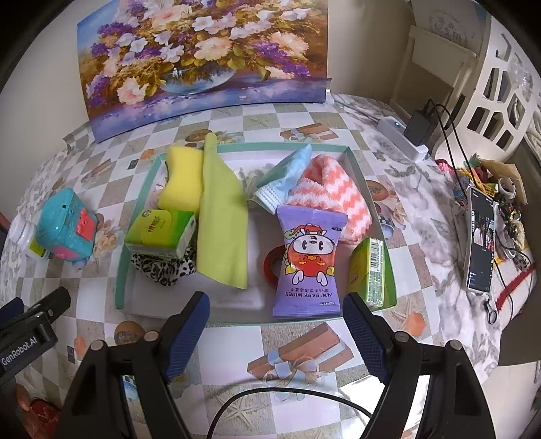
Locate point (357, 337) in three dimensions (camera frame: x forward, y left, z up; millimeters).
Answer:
(90, -42, -50)

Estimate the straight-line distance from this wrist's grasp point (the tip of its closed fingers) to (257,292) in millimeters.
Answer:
79

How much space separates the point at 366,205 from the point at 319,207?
72 mm

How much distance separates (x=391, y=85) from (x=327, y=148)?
434mm

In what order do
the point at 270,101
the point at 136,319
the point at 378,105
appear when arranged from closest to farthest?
the point at 136,319 → the point at 270,101 → the point at 378,105

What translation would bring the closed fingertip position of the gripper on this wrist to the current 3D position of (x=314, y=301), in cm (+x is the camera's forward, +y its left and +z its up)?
(4.4, -3.4, -1.9)

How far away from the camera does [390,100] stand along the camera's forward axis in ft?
1.477

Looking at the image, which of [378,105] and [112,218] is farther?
[378,105]

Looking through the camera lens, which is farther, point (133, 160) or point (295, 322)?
point (133, 160)

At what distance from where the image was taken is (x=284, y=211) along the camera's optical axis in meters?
0.178

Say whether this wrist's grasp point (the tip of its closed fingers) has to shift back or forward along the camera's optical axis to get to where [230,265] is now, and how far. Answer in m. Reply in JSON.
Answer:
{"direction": "forward", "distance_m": 0.054}

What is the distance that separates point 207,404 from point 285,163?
250 mm

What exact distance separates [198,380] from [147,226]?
159 millimetres

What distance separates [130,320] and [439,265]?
15.72 inches

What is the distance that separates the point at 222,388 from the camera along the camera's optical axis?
0.159 meters

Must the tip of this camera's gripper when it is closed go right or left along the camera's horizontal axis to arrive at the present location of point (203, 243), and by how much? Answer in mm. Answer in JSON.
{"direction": "left", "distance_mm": 65}

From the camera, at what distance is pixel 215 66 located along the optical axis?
0.305m

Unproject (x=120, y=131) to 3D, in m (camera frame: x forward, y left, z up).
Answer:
(0.354, 0.376, 0.259)

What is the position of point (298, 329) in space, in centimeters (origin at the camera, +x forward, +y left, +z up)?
(19.0, -2.4, -9.0)

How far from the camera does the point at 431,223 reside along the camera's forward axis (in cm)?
25.0

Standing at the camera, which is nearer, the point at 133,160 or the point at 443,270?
the point at 443,270

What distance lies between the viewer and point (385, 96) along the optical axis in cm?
44.5

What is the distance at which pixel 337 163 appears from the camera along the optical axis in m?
0.203

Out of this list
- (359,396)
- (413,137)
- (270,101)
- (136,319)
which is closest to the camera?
(359,396)

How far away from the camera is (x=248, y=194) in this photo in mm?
259

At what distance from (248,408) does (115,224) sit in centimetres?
29.4

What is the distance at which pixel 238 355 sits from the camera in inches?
6.94
